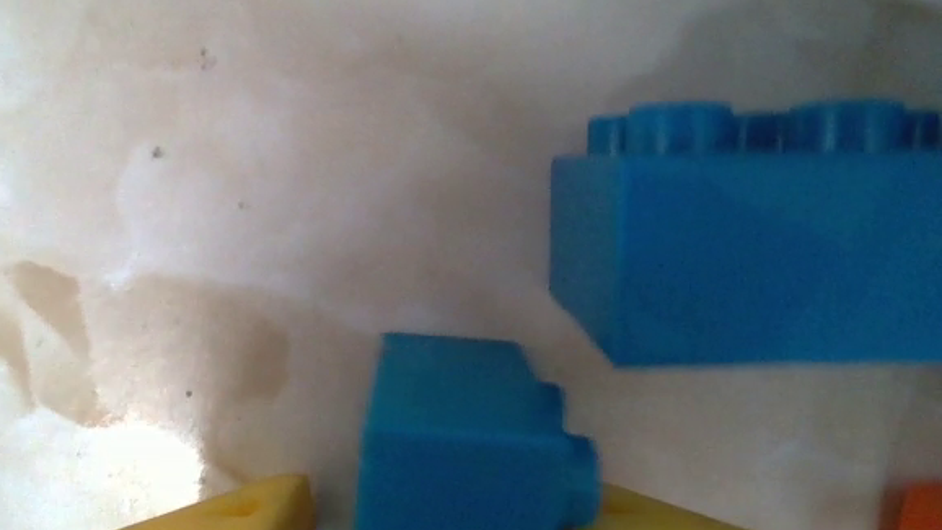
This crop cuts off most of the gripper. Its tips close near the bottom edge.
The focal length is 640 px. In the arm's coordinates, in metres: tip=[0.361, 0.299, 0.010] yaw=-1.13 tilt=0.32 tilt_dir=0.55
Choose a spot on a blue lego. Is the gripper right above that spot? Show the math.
Blue lego: pixel (453, 437)
Spot straight below the gripper: (425, 507)
Offset right in the image ≈ 0.003 m
Offset up in the image ≈ 0.024 m
Image right, in the arm's axes = (cos(yaw), sin(yaw)) = (cos(-1.13), sin(-1.13)) = (0.427, -0.904)
Image up, in the arm's axes = (-sin(yaw), cos(yaw)) = (0.904, 0.427)
Move = offset right * image right + offset up * image up = 0.003 * (0.427, -0.904) + 0.024 * (0.904, 0.427) = (0.023, 0.008) m
Goal = tip + move = (0.361, 0.299) + (0.023, 0.008) = (0.384, 0.307) m
Distance to move = sqrt(0.023^2 + 0.008^2) = 0.024 m
Lined up (within 0.02 m)? 0.024 >= 0.02, so no
